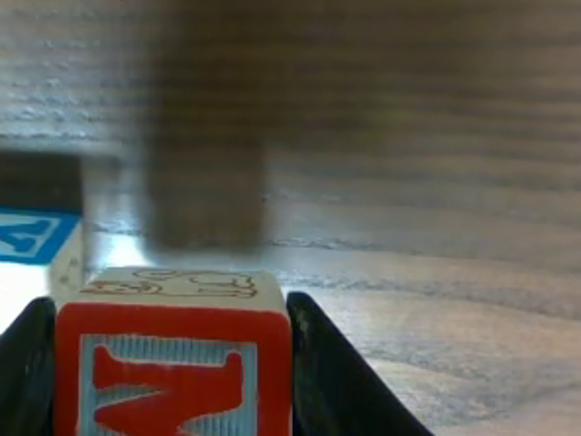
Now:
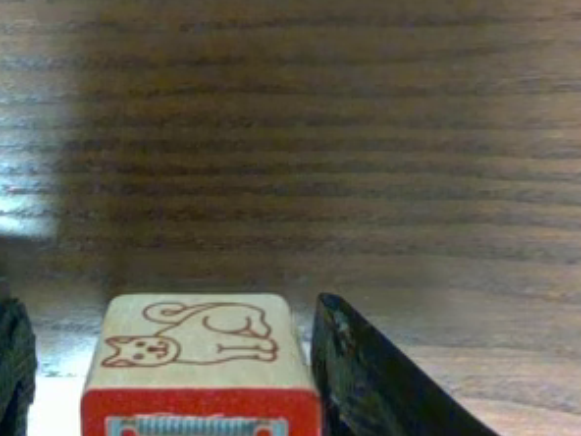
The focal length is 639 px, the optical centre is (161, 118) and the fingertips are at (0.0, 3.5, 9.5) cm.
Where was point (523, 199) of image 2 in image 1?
[511, 134]
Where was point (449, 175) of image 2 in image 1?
[449, 113]
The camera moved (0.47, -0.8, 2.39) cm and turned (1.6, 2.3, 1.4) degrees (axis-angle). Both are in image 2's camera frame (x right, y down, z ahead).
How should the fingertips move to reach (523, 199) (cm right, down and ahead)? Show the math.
Same point in image 1: (511, 134)
Lens distortion: small
Without the rotation = (511, 134) rotated by (-1.6, -2.3, -1.4) degrees = (479, 143)
Disparity in y = 143 - 199 = -56 px
Pixels from centre = 143 - 118 = 25 px
Depth = (focal length · move down - pixels from centre · move ahead) / disparity = (639 · (-0.8) - 25 · 2.39) / (-56) = (-511.2 - 59.75) / (-56) = -570.95 / (-56) = 10.2 cm
Right of the camera = (x - centre x) · depth / focal length = (523 - 161) · 10.2 / 639 = 5.8 cm
Down from the camera = (y - centre y) · depth / focal length = (199 - 118) · 10.2 / 639 = 1.3 cm
From the fingertips = (right, down, depth) - fingertips = (5.8, 1.3, 10.2) - (0.0, 3.5, 9.5) = (5.8, -2.2, 0.7) cm
Would closing now pinch that exact spot? no
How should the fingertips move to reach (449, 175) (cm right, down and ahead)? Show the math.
Same point in image 1: (449, 113)
Lens distortion: small
Without the rotation = (449, 113) rotated by (-1.6, -2.3, -1.4) degrees = (419, 124)
Disparity in y = 124 - 175 = -51 px
Pixels from centre = 124 - 118 = 6 px
Depth = (focal length · move down - pixels from centre · move ahead) / disparity = (639 · (-0.8) - 6 · 2.39) / (-51) = (-511.2 - 14.34) / (-51) = -525.54 / (-51) = 10.3 cm
Right of the camera = (x - centre x) · depth / focal length = (449 - 161) · 10.3 / 639 = 4.6 cm
Down from the camera = (y - centre y) · depth / focal length = (175 - 118) · 10.3 / 639 = 0.9 cm
From the fingertips = (right, down, depth) - fingertips = (4.6, 0.9, 10.3) - (0.0, 3.5, 9.5) = (4.6, -2.6, 0.8) cm
Would closing now pinch that exact spot? no
